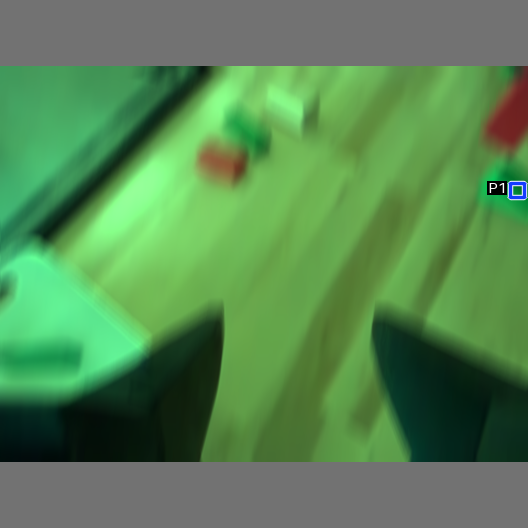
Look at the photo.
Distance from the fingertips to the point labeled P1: 329 mm.
